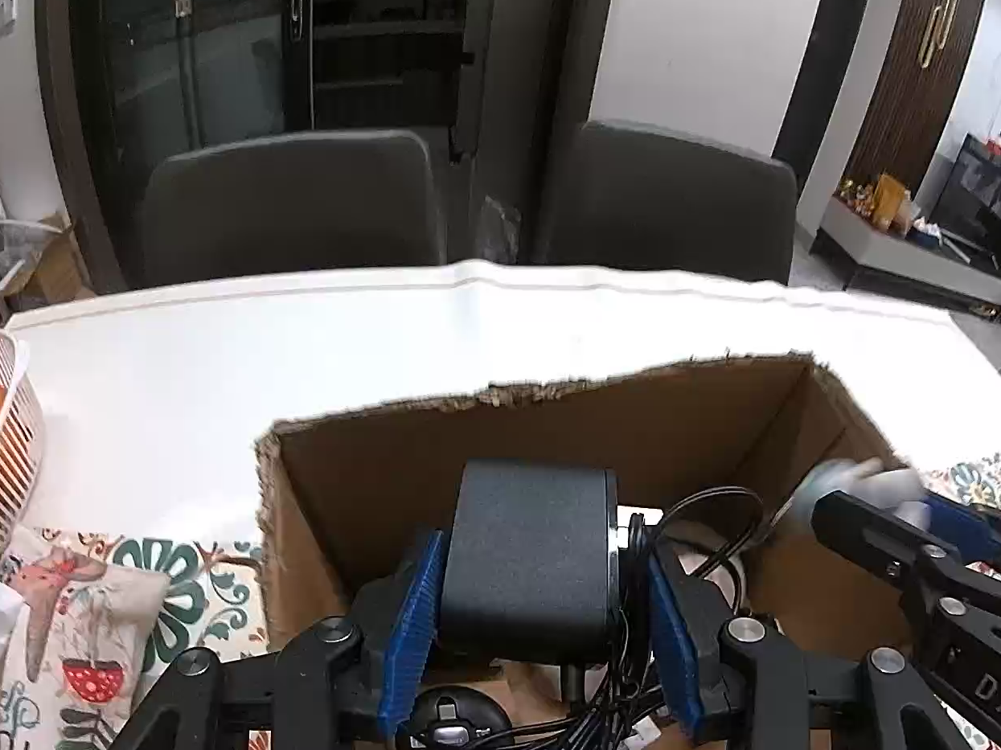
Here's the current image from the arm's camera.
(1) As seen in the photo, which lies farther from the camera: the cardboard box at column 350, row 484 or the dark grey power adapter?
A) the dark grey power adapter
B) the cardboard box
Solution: B) the cardboard box
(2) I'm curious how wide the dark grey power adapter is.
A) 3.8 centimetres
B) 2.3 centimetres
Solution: A) 3.8 centimetres
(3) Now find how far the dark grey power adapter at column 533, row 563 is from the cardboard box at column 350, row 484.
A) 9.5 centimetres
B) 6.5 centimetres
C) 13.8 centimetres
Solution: A) 9.5 centimetres
